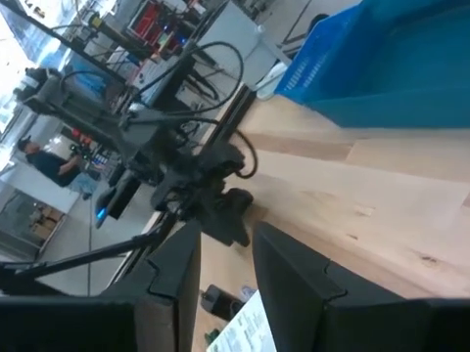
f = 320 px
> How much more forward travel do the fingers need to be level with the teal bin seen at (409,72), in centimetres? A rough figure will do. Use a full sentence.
Ignoring sideways offset, the teal bin seen at (409,72) is ahead of the fingertips along the tool axis by 31 cm.
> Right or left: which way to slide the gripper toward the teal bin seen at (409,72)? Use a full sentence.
With the gripper as reference, the teal bin seen at (409,72) sits to the right.
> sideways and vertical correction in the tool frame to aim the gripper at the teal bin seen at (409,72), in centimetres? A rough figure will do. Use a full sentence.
To center the teal bin seen at (409,72) on the tool axis, the gripper moves 25 cm right and 4 cm up.
